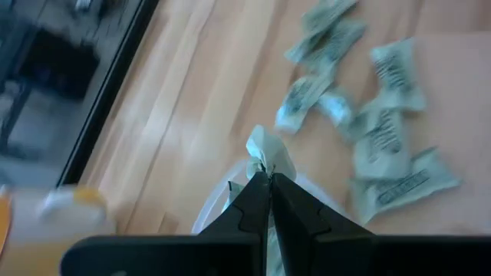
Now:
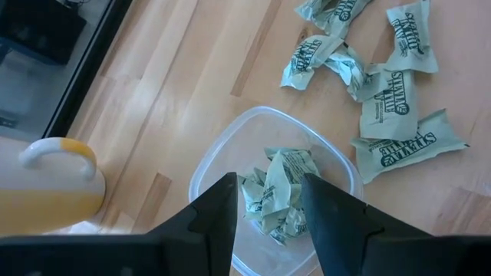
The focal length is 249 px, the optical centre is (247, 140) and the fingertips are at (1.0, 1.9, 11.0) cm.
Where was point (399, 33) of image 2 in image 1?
[384, 73]
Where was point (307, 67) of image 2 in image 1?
[299, 109]
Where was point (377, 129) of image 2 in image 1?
[371, 168]
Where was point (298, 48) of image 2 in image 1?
[290, 91]
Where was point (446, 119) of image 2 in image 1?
[438, 156]
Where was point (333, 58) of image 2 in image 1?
[323, 98]
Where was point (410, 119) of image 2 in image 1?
[402, 157]
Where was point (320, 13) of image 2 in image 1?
[310, 53]
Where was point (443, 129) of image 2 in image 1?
[436, 166]
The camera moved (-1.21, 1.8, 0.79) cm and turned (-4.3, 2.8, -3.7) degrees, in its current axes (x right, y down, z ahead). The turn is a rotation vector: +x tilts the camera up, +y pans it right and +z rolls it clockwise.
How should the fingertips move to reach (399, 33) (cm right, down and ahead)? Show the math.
In image 1: (384, 73)
Lens distortion: small
Without the rotation = (384, 73) rotated by (4.3, -2.8, 3.7) degrees = (376, 63)
Shift in y = 63 − 33 = 30 px
Pixels from centre = 63 − 140 = -77 px
Depth = (focal length × move down − pixels from centre × move ahead) ÷ shift = (249 × 1.8 − (-77) × 0.79) ÷ 30 = (448.2 − (-60.83)) ÷ 30 = 509.03 ÷ 30 = 17.0 cm
Right of the camera = (x − centre x) × depth ÷ focal length = (399 − 247) × 17.0 ÷ 249 = 10.4 cm
Down from the camera = (y − centre y) × depth ÷ focal length = (33 − 140) × 17.0 ÷ 249 = -7.3 cm
Offset = (right, down, depth) − fingertips = (10.4, -7.3, 17.0) − (1.0, 1.9, 11.0) = (9.4, -9.2, 6.0) cm
If I closed now, would that point be between the fingertips? no
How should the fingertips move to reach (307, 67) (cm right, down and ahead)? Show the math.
In image 1: (299, 109)
Lens distortion: small
Without the rotation = (299, 109) rotated by (4.3, -2.8, 3.7) degrees = (289, 93)
Shift in y = 93 − 67 = 26 px
Pixels from centre = 93 − 140 = -47 px
Depth = (focal length × move down − pixels from centre × move ahead) ÷ shift = (249 × 1.8 − (-47) × 0.79) ÷ 26 = (448.2 − (-37.13)) ÷ 26 = 485.33 ÷ 26 = 18.7 cm
Right of the camera = (x − centre x) × depth ÷ focal length = (307 − 247) × 18.7 ÷ 249 = 4.5 cm
Down from the camera = (y − centre y) × depth ÷ focal length = (67 − 140) × 18.7 ÷ 249 = -5.5 cm
Offset = (right, down, depth) − fingertips = (4.5, -5.5, 18.7) − (1.0, 1.9, 11.0) = (3.5, -7.4, 7.7) cm
If I closed now, would that point be between the fingertips? no
